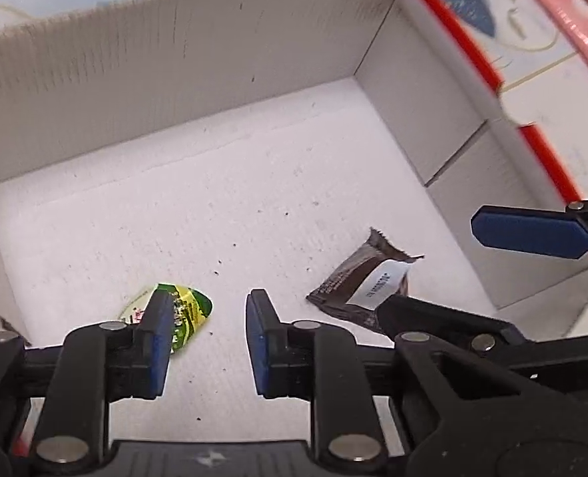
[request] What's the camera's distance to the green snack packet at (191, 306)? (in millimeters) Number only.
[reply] 243
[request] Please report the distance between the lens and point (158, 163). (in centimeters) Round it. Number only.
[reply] 29
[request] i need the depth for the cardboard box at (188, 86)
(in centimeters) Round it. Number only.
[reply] 27
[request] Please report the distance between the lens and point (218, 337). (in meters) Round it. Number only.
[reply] 0.26
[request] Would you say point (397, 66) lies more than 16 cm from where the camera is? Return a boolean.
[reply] true
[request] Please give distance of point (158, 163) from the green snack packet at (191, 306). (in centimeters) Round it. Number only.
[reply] 9
